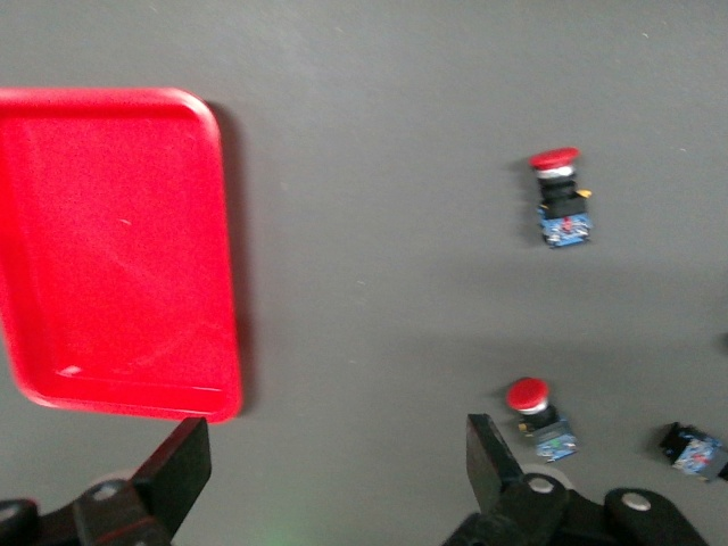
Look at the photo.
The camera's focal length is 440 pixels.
Operator: how much further does the gripper need to advance to be level with the red-capped button at x=529, y=391
Give it in centimeters. Tell me briefly.
Robot: Approximately 24.9 cm.
Operator: If I wanted my jaws lined up with the red-capped button at x=529, y=391, how far would I slide sideways? Give it in centimeters. Tell me briefly.
Robot: It comes to 16.4 cm to the right.
Operator: How far is the red tray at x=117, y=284 from the fingertips, broken down into sideways, up-down and forward-back? Give it in centimeters. Answer in a sentence.
Robot: I'd say 25.7 cm to the left, 2.8 cm up and 30.8 cm forward.
